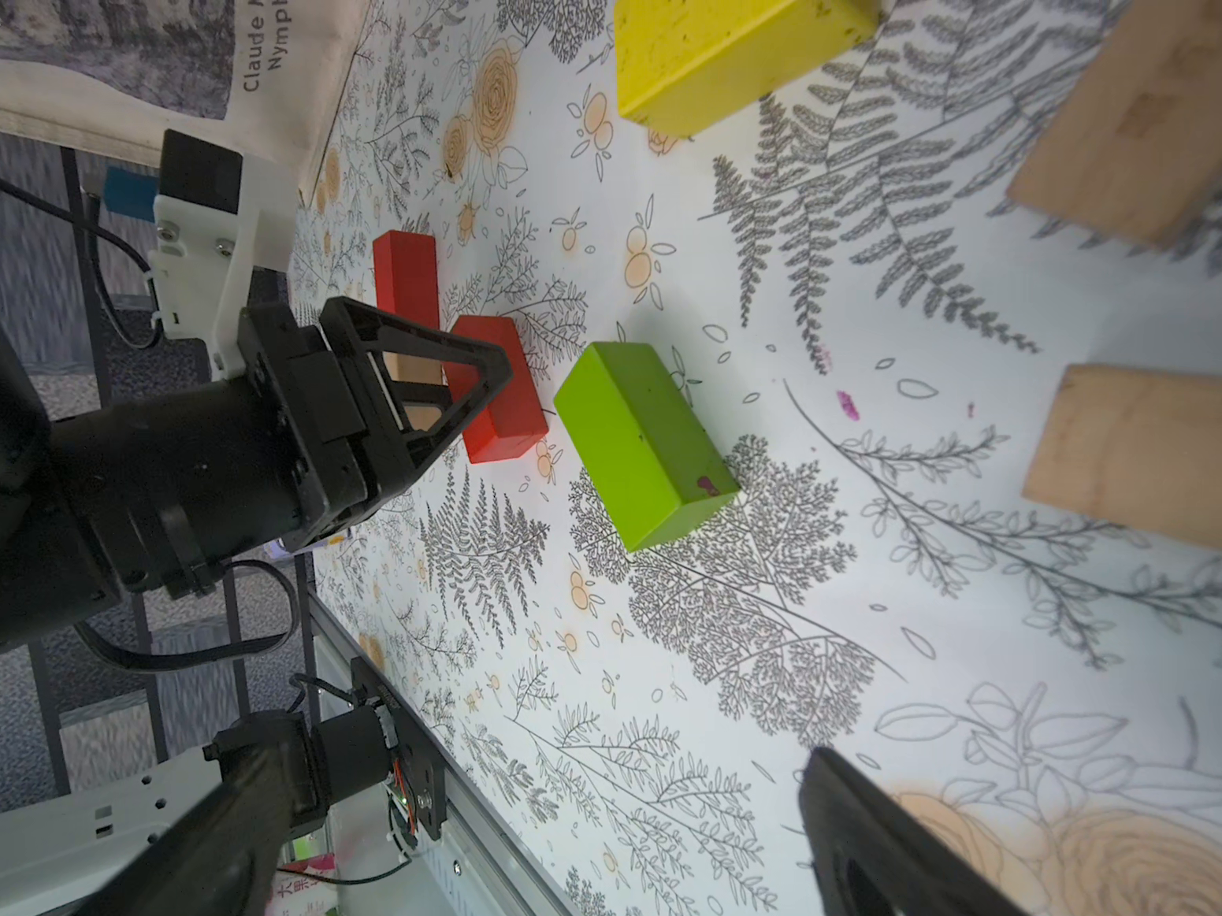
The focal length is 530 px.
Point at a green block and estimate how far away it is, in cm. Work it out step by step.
Pixel: (663, 480)
Endpoints: (587, 470), (690, 408)
Apparent size = sqrt((690 - 587)**2 + (470 - 408)**2) = 120 px
True size ~ 3.9 cm
Depth = focal length * true size / apparent size = 530 * 3.9 / 120 = 17.2 cm
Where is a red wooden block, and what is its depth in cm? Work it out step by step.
Pixel: (399, 250)
Endpoints: (375, 282), (437, 278)
Apparent size = sqrt((437 - 375)**2 + (282 - 278)**2) = 62 px
True size ~ 3.6 cm
Depth = focal length * true size / apparent size = 530 * 3.6 / 62 = 30.8 cm
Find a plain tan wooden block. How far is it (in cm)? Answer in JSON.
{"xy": [1161, 450], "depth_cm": 9.0}
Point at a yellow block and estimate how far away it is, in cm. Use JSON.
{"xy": [704, 53], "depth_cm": 13.3}
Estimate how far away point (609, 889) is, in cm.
25.0
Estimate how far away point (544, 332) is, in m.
0.24
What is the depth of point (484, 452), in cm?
24.8
